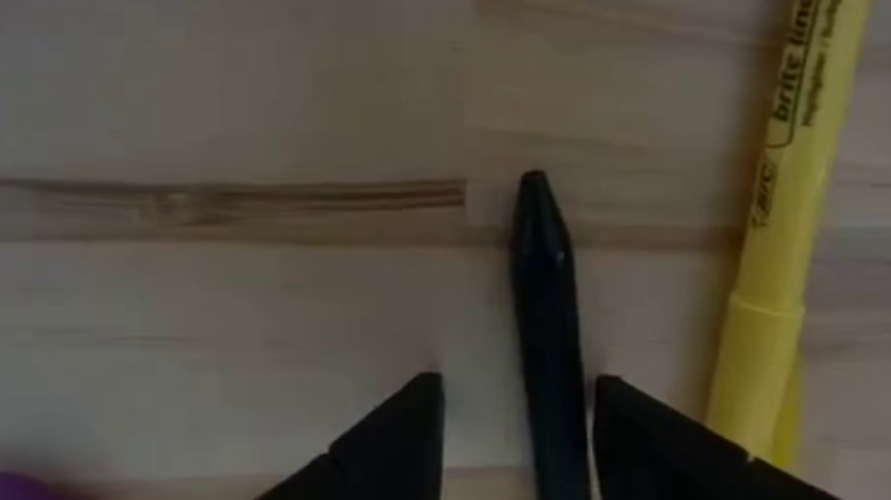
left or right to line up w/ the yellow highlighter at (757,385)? Right
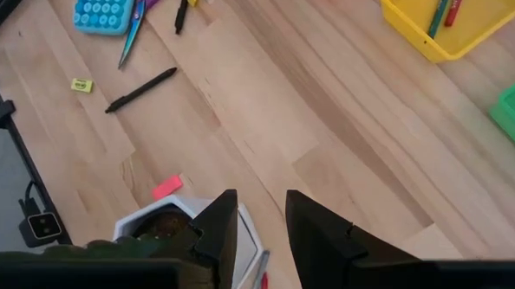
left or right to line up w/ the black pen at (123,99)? Left
